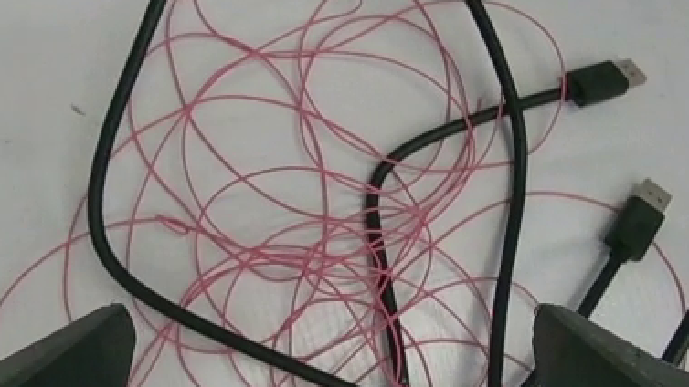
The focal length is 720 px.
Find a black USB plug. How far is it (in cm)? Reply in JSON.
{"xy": [633, 232], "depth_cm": 34.5}
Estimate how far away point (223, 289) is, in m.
0.316
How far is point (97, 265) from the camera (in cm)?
30.9
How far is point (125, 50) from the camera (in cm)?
33.0
